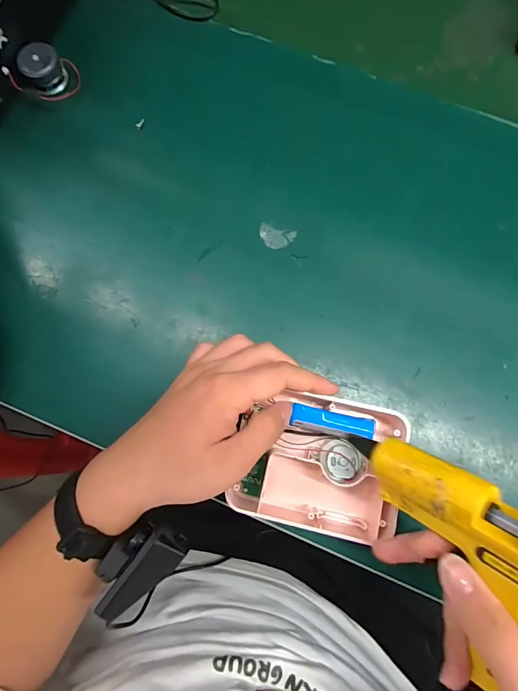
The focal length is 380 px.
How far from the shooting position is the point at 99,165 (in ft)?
1.24

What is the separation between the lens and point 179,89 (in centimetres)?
38.4

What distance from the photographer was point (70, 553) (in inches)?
9.75

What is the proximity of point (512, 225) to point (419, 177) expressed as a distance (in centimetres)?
9.8

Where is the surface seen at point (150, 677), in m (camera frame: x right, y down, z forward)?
(-0.090, 0.275, 0.315)

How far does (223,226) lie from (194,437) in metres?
0.21

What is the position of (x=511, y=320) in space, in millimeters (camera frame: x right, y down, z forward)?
(226, -22, 340)

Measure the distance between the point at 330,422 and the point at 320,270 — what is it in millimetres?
141

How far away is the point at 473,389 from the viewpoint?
334 millimetres

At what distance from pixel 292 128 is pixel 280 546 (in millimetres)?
456

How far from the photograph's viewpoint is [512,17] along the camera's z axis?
42.1cm

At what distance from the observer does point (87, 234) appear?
37.0 cm

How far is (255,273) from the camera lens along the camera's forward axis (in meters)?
0.36

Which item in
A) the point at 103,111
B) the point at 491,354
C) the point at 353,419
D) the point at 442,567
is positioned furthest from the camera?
the point at 103,111

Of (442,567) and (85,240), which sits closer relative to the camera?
(442,567)

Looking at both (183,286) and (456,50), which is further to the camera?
(456,50)

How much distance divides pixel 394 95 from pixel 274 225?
6.95 inches

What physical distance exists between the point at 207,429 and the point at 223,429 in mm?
12

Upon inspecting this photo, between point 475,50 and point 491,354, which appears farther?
point 475,50

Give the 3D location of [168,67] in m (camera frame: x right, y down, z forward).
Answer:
(-0.092, -0.283, 0.387)

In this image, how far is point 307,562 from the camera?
0.45 m

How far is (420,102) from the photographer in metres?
0.37

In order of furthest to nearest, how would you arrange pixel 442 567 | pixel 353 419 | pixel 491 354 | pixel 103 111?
pixel 103 111, pixel 491 354, pixel 353 419, pixel 442 567
